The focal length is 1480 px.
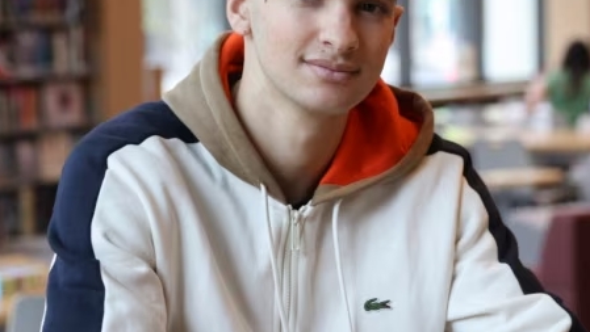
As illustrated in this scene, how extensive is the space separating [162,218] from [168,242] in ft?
0.10

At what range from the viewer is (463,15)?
13330mm

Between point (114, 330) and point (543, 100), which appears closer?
point (114, 330)

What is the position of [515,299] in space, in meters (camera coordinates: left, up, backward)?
(-0.28, -0.17, -1.86)

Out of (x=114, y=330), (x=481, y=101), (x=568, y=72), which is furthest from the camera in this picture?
(x=481, y=101)

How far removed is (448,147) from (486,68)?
11831 mm

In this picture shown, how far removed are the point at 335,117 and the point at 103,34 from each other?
7.16 m

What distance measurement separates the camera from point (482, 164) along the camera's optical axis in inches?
313

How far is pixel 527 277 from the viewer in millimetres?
1902

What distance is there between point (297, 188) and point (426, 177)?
0.17 metres

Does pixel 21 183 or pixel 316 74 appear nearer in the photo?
pixel 316 74

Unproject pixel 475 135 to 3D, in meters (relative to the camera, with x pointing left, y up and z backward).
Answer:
(-1.08, 0.18, -8.81)

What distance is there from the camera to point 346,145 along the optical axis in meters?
1.91

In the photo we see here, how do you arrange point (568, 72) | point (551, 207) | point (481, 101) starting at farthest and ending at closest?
point (481, 101) → point (568, 72) → point (551, 207)

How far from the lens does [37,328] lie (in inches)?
125

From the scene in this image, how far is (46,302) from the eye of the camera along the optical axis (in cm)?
172

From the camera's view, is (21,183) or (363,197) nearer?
(363,197)

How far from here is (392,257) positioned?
1.88 metres

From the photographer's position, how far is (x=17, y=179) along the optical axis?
28.3 ft

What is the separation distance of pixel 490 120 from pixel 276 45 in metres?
9.39

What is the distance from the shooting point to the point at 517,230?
594cm

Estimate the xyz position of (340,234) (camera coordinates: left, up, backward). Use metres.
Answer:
(-0.06, -0.09, -1.87)

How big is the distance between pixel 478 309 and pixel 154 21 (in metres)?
8.71
